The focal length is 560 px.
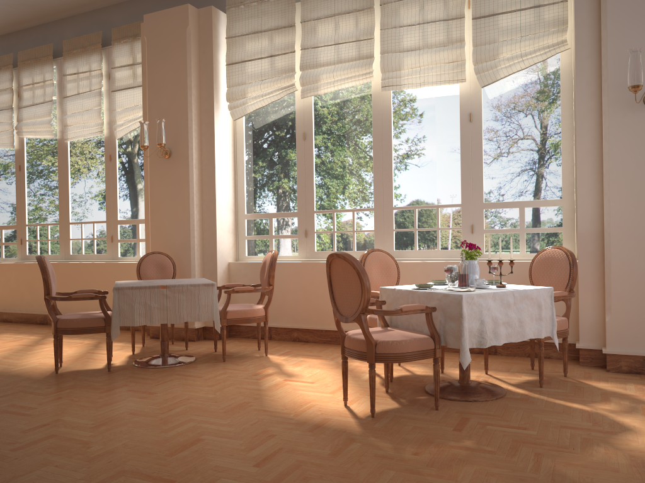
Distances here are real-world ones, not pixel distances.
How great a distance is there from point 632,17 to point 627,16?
3 cm

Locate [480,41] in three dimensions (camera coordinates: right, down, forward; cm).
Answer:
(134, -175, 472)

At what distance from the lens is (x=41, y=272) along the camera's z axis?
4287 millimetres

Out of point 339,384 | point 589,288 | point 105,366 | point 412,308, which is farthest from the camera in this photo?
point 105,366

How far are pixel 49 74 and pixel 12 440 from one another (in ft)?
19.1

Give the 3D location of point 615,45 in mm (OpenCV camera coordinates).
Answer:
(2112, -1462, 4023)

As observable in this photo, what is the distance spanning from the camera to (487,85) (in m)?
4.71

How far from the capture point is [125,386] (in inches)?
154

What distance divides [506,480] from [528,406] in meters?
1.11

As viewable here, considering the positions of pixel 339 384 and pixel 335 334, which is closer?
pixel 339 384

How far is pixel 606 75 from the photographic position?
4056 millimetres

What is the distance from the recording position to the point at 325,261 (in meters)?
5.47

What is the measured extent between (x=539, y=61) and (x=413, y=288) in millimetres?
2375

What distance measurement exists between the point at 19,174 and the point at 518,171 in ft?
21.1

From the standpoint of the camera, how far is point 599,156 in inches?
166

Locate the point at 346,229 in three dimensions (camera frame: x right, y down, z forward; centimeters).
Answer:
(24, -18, 551)

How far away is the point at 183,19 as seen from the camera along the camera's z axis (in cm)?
571

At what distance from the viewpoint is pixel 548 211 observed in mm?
4708

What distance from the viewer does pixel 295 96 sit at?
5.73 metres

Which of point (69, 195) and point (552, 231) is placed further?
point (69, 195)

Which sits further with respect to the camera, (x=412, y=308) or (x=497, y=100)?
(x=497, y=100)

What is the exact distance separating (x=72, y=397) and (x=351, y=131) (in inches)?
133

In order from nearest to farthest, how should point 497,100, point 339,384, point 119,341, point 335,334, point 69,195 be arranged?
point 339,384, point 497,100, point 335,334, point 119,341, point 69,195
